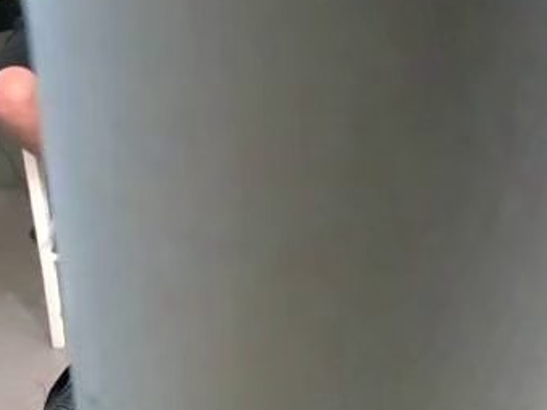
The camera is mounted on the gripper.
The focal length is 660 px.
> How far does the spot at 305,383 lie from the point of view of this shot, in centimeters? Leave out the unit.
5.0
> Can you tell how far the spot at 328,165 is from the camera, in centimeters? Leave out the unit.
4.7
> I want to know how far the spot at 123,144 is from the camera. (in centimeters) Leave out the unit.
5.0
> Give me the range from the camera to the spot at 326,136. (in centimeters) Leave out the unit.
4.7
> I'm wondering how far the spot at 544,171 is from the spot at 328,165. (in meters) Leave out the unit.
0.015
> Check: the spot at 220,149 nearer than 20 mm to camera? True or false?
False.
